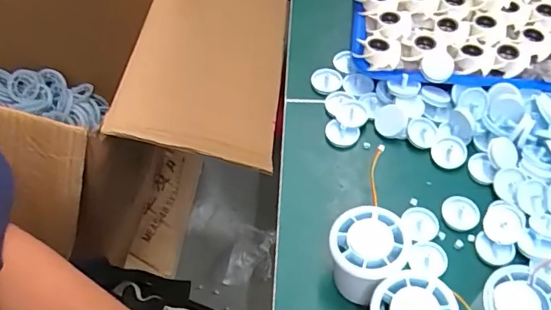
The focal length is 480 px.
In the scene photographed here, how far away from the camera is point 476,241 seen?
1.264 ft

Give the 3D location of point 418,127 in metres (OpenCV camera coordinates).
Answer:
(0.136, -0.026, 0.449)

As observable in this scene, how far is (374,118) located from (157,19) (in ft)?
1.263

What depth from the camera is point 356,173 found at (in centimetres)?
43.7

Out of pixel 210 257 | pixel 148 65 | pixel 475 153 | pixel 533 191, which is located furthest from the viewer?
pixel 210 257

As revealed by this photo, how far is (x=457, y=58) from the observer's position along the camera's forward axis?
1.520 feet

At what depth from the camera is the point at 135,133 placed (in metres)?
0.496

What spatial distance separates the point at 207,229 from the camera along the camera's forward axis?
1199 mm

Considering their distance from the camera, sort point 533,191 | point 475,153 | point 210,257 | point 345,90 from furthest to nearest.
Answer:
point 210,257 → point 345,90 → point 475,153 → point 533,191

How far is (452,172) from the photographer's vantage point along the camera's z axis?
0.425m

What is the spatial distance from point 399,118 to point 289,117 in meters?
0.107

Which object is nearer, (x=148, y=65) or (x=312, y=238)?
(x=312, y=238)

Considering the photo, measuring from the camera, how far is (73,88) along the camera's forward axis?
923 millimetres

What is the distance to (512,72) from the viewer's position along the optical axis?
457 mm

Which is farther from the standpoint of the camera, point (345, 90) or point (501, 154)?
point (345, 90)

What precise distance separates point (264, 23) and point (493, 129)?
1.269 ft

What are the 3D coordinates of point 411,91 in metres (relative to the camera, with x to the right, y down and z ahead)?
(0.132, -0.061, 0.463)

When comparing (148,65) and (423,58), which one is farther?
(148,65)

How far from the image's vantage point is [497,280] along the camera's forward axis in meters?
0.315

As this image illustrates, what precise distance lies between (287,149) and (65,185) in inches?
9.19

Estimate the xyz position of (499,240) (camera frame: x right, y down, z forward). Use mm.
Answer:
(184, 70, 380)

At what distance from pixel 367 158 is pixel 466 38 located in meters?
0.164

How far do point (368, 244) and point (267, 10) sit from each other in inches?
18.66
